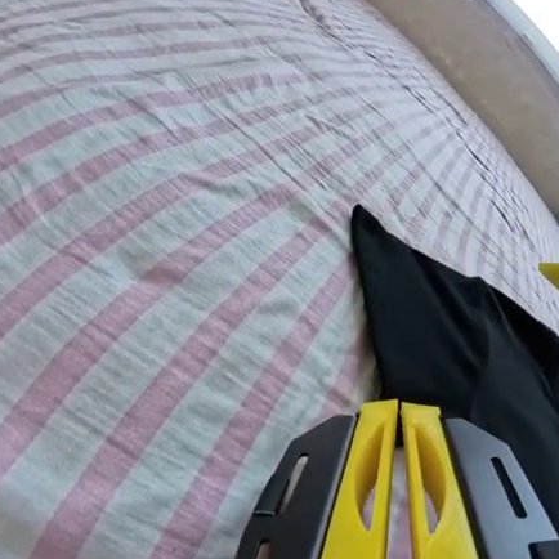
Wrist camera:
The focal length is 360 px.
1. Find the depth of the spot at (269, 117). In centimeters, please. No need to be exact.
46 cm
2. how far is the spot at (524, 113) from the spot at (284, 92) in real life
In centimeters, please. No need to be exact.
219 cm
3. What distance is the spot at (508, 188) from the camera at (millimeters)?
1145 mm
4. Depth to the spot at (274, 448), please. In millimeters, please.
213 mm
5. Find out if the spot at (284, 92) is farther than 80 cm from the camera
no
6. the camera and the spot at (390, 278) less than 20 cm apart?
no
